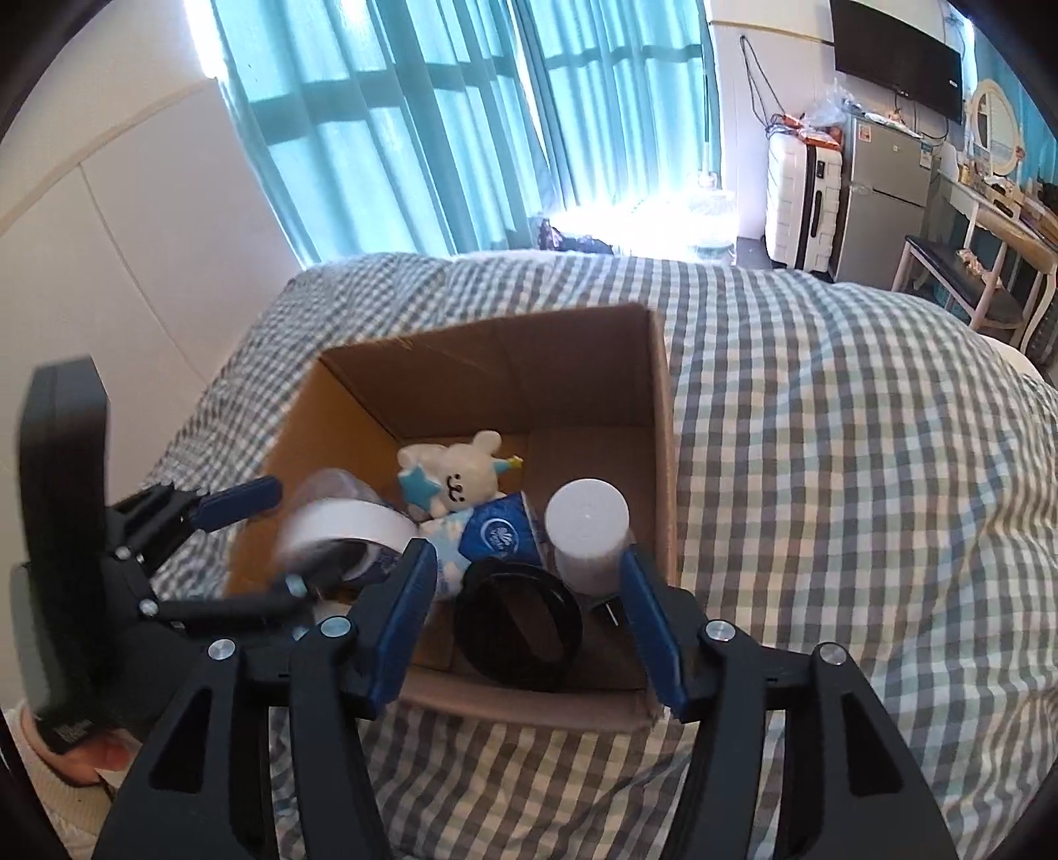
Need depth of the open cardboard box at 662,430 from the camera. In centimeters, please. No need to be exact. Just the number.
16

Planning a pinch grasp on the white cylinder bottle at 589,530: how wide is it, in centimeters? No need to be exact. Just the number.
3

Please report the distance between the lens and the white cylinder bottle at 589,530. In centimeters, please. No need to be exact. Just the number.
15

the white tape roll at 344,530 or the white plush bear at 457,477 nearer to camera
white tape roll

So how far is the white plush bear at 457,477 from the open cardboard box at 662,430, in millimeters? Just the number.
134

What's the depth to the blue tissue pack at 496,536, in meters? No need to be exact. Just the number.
0.23

